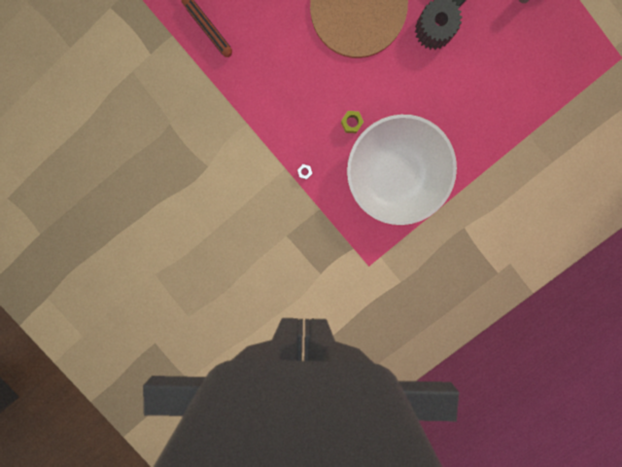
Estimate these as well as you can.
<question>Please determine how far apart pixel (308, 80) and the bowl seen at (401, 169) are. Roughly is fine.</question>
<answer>13 centimeters</answer>
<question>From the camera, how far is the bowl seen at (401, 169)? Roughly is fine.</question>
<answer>31 centimeters</answer>
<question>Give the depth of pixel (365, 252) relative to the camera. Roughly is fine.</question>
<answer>32 centimeters</answer>
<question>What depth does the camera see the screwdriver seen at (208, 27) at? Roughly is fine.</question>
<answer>29 centimeters</answer>
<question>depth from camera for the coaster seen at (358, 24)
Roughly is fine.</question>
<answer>29 centimeters</answer>
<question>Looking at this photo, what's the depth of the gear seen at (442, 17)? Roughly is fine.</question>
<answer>29 centimeters</answer>
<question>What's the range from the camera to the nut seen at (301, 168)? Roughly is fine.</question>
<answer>31 centimeters</answer>
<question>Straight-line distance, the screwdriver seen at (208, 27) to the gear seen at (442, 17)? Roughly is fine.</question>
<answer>23 centimeters</answer>
